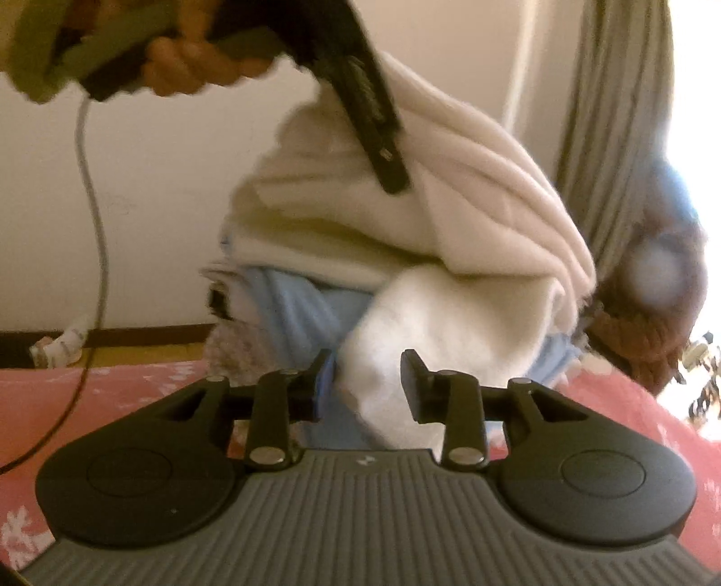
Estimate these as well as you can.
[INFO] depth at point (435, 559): 36 mm
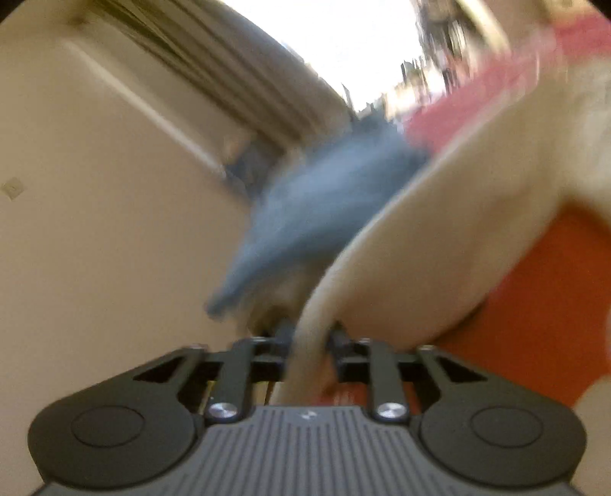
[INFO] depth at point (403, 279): 150 mm
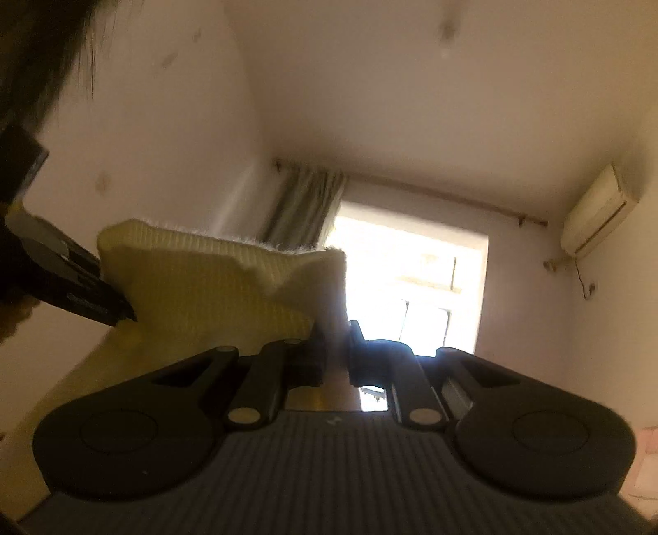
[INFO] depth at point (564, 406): 54 mm
